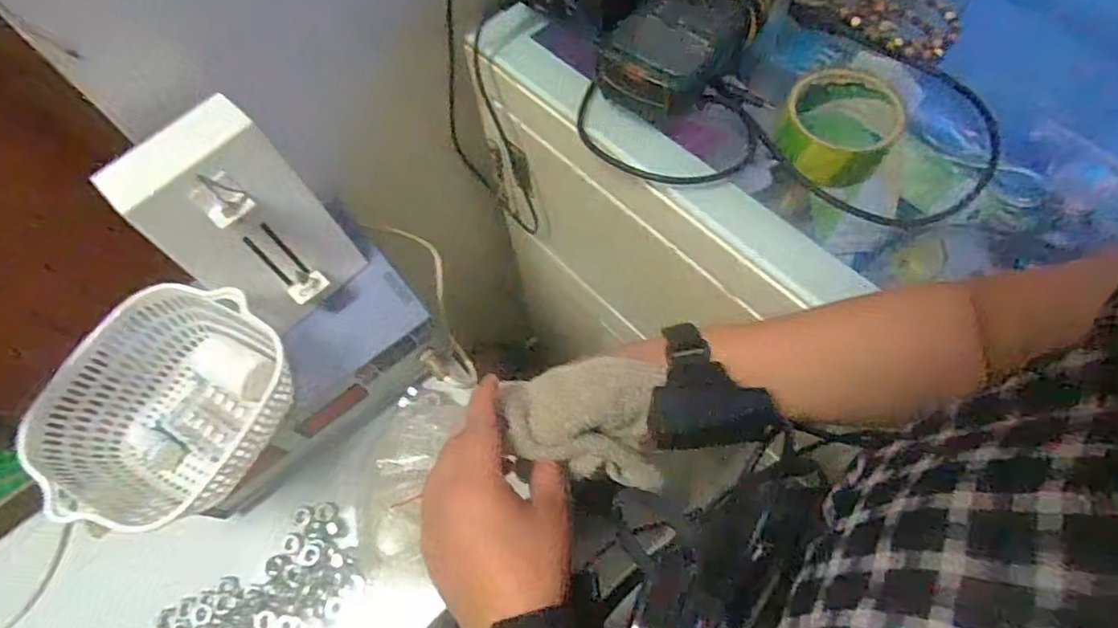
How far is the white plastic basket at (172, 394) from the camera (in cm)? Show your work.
Edge pixels: (24, 413), (288, 411)
True span ≈ 20.9 cm
Span in pixels = √((288 − 24)² + (413 − 411)²) = 264 px
Focal length ≈ 580 px
Depth = focal length × true span ÷ span in pixels = 580 × 20.9 ÷ 264 = 45.9 cm
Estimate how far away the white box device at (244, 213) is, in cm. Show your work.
Edge pixels: (149, 136), (300, 317)
True span ≈ 19.4 cm
Span in pixels = √((300 − 149)² + (317 − 136)²) = 236 px
Depth = focal length × true span ÷ span in pixels = 580 × 19.4 ÷ 236 = 47.7 cm
